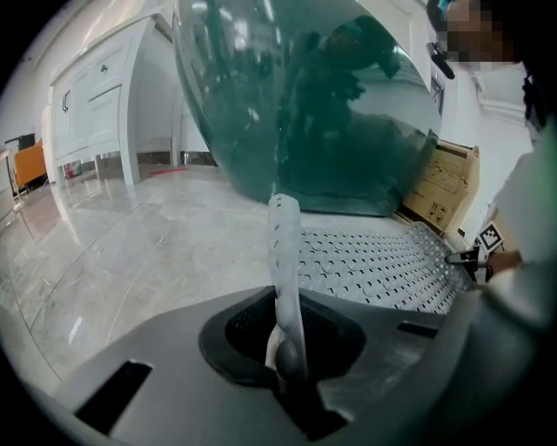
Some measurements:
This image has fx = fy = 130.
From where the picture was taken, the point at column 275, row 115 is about 22.4 cm away.
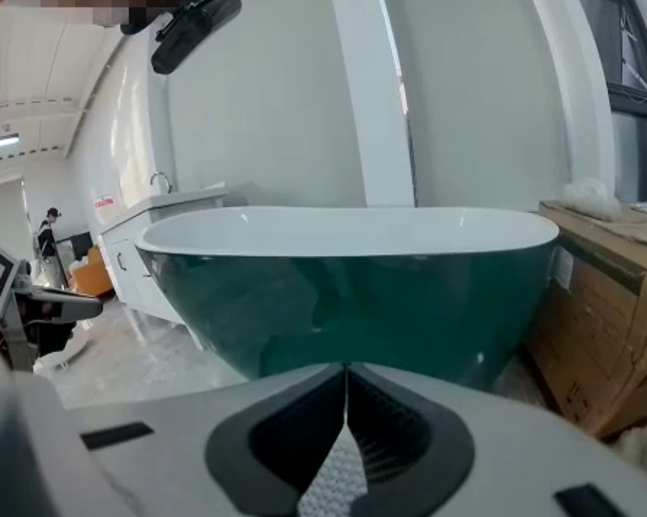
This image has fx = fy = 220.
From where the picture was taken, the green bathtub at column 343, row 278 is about 35.3 cm away.
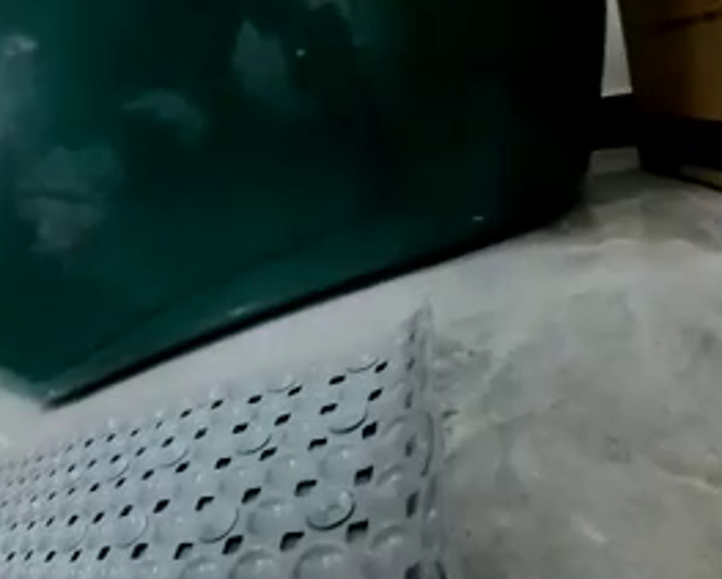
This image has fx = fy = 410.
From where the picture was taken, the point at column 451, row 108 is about 31.4 cm away.
